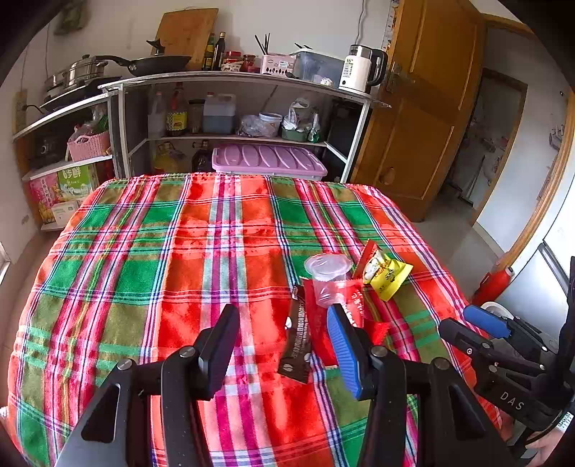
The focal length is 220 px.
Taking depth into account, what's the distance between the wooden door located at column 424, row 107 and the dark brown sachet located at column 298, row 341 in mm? 1359 mm
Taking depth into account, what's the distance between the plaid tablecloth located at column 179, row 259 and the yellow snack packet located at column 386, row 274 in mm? 225 mm
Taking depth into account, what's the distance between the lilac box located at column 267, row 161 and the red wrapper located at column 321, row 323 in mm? 918 mm
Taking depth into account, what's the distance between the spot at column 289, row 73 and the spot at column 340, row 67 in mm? 366 mm
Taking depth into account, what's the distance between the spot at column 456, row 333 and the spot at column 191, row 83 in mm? 1278 mm
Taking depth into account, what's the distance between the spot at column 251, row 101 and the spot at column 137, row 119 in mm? 618 mm
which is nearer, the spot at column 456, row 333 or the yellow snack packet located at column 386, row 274 the spot at column 456, row 333
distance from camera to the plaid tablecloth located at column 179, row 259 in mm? 216 mm
